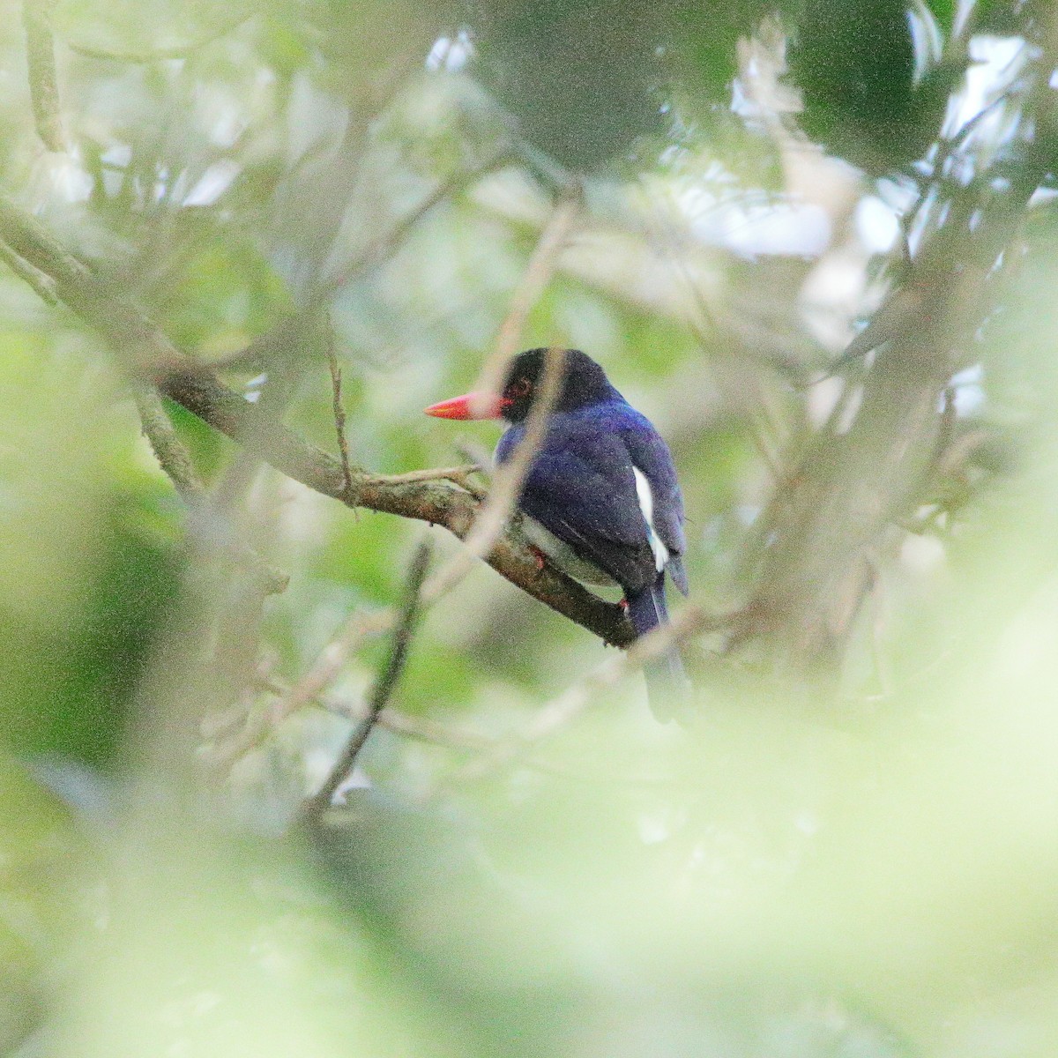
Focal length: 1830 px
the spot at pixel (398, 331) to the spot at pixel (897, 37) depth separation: 39.9 centimetres
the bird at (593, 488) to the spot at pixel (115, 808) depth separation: 42.1 centimetres
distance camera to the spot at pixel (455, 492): 67.2 centimetres
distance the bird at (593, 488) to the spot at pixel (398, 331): 11.8 centimetres
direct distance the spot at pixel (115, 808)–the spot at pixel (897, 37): 26.4 centimetres
